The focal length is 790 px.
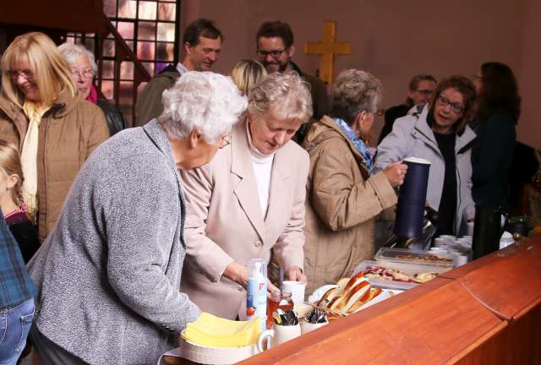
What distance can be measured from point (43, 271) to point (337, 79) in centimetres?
172

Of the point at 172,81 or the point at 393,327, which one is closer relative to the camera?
the point at 393,327

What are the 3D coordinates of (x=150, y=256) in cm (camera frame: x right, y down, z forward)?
(-29, 18, 191)

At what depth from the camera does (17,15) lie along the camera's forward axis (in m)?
7.39

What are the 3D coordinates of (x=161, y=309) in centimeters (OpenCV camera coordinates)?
(-27, 32, 197)

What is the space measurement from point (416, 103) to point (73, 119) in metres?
3.37

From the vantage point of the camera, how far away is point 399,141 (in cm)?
399

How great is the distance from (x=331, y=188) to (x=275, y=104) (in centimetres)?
65

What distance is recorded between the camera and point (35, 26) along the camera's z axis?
772 cm

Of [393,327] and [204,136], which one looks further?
[204,136]

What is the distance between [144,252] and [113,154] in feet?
0.83

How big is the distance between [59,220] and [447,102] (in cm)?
237

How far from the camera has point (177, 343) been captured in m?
2.23

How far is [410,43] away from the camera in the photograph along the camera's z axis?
8391 millimetres

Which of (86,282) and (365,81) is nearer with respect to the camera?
(86,282)

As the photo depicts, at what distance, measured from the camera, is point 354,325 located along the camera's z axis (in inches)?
62.9

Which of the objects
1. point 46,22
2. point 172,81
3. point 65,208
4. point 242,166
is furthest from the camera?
point 46,22

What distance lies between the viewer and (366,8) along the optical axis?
861cm

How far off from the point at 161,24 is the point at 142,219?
26.7ft

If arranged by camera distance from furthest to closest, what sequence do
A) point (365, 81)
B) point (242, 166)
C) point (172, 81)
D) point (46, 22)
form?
point (46, 22)
point (172, 81)
point (365, 81)
point (242, 166)

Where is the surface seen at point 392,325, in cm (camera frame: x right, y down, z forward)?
(26, 31, 172)

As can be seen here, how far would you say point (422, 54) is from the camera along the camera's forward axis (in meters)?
8.32

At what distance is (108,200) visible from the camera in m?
1.91
